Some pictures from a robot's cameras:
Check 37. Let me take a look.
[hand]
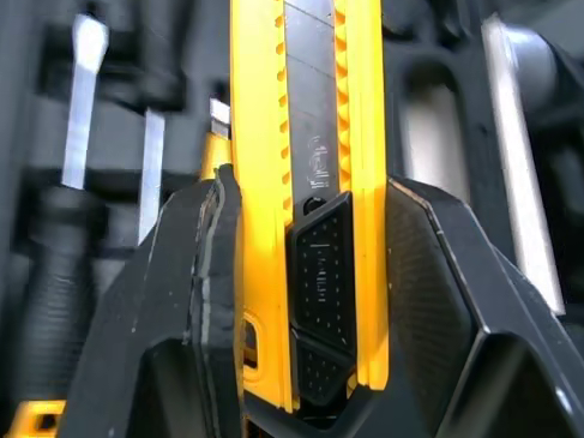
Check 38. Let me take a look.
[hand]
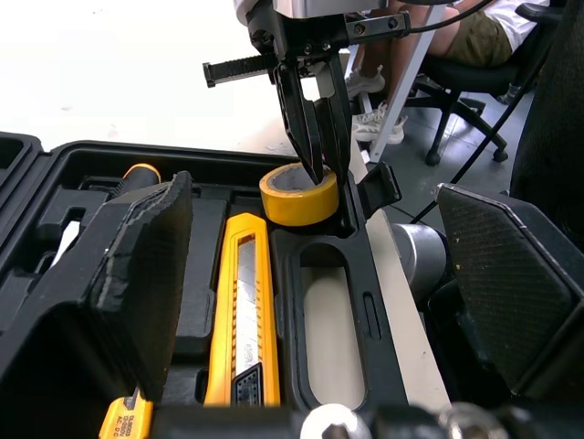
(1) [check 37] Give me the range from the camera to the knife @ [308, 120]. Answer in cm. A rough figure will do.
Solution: Roughly 9 centimeters from the viewpoint.
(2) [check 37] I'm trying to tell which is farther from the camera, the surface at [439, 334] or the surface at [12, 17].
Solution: Looks like the surface at [12, 17].
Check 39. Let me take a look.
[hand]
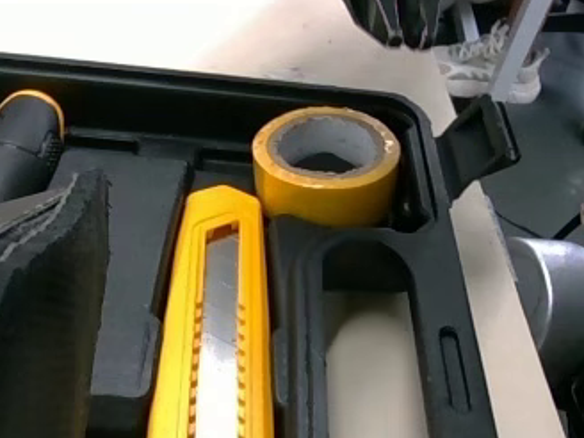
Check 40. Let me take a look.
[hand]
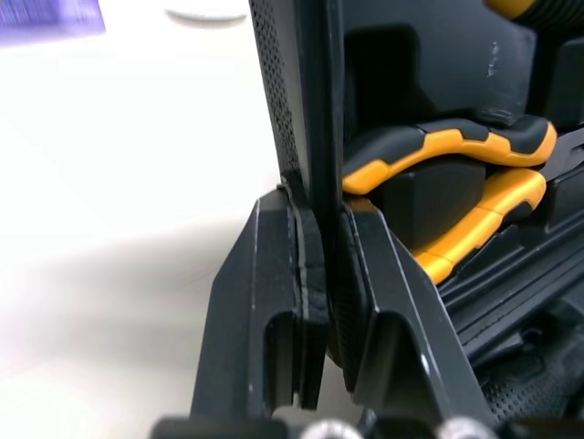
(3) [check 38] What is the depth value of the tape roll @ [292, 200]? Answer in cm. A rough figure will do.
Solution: That's 20 centimeters.
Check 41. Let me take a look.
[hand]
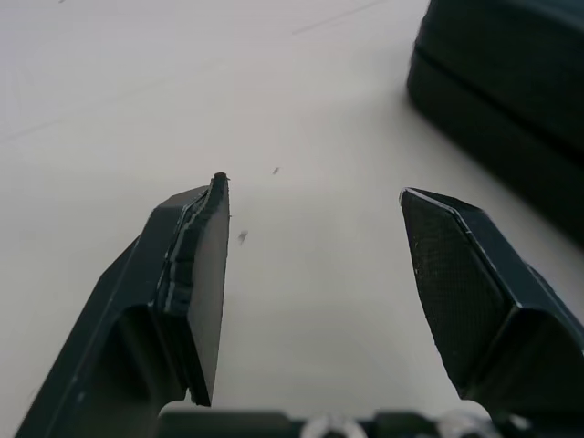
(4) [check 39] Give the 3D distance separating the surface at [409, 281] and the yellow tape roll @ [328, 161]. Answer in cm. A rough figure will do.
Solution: The distance is about 5 centimeters.
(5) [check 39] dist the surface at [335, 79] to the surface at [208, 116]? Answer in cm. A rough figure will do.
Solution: ~10 centimeters
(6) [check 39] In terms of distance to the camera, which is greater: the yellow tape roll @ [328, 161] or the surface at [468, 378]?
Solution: The yellow tape roll @ [328, 161] is more distant.
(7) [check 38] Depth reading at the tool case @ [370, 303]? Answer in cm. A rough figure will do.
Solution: The tool case @ [370, 303] sits about 18 centimeters away.
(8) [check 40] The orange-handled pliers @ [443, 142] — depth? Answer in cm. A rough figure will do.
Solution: 9 centimeters, roughly.
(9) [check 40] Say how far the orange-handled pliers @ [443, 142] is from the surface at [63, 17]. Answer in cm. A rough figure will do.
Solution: Looks like 35 centimeters.
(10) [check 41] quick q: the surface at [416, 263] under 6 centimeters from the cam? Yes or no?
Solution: No.
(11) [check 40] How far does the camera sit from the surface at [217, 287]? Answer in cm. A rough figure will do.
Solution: Around 6 centimeters.
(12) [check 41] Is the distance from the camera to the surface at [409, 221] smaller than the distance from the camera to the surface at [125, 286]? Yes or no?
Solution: No.
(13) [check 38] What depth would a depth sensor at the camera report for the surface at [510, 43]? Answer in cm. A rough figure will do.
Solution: About 107 centimeters.
